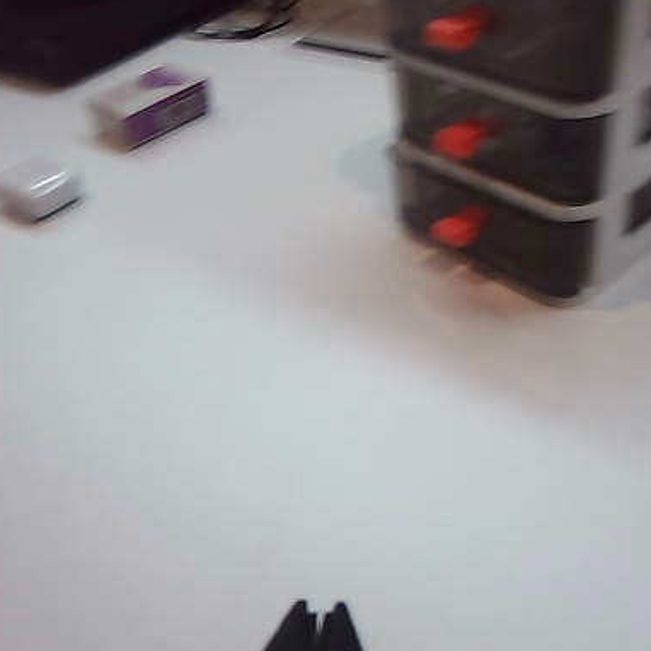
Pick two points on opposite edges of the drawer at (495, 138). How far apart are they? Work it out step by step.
Actual span ≈ 3.7 cm
Endpoints: (486, 174), (505, 101)
Apparent span = √((505 - 486)² + (174 - 101)²) = 75 px
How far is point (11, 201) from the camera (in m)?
0.504
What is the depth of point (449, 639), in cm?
26.1
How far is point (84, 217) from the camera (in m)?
0.505
